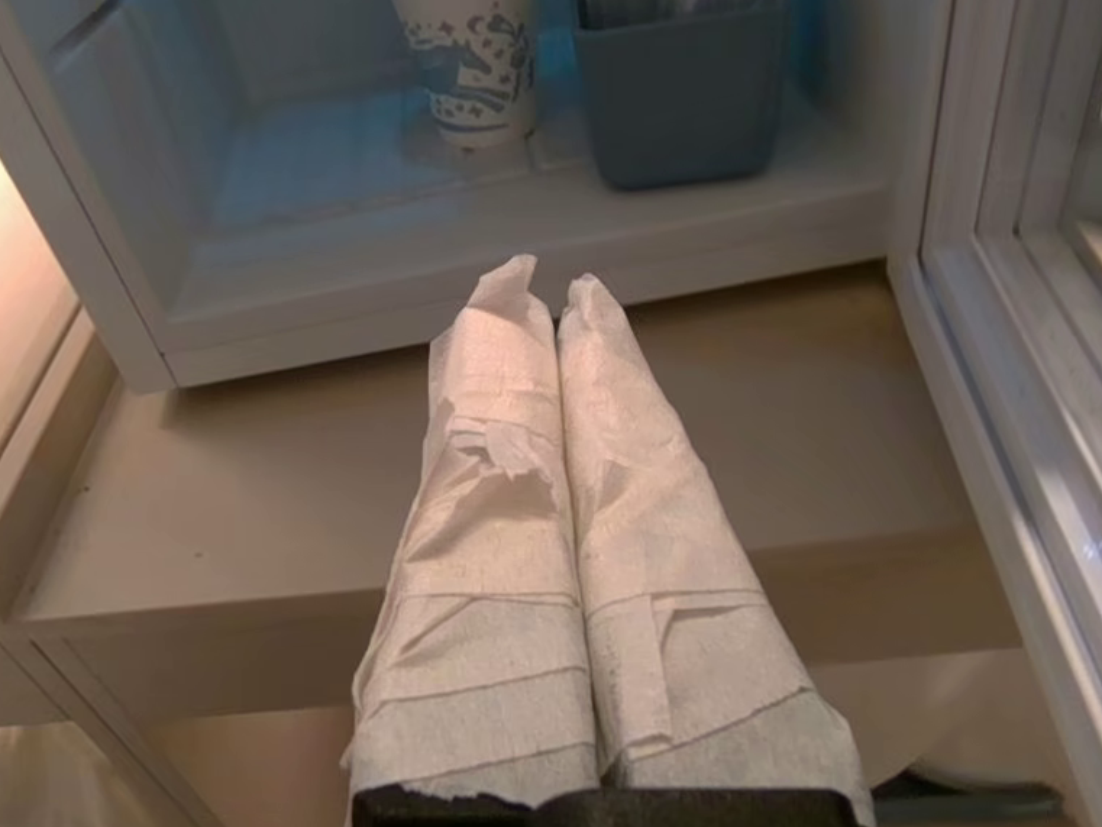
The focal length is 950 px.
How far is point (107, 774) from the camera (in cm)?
69.4
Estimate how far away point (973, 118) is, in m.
0.317
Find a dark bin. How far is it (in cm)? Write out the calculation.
Location: (681, 77)
Edges: (583, 84), (783, 61)
Size in the image = sqrt((783 - 583)^2 + (84 - 61)^2) = 201 px
Real size ≈ 7.9 cm
Depth = focal length * real size / size in the image = 950 * 7.9 / 201 = 37.3 cm
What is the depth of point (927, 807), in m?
0.713
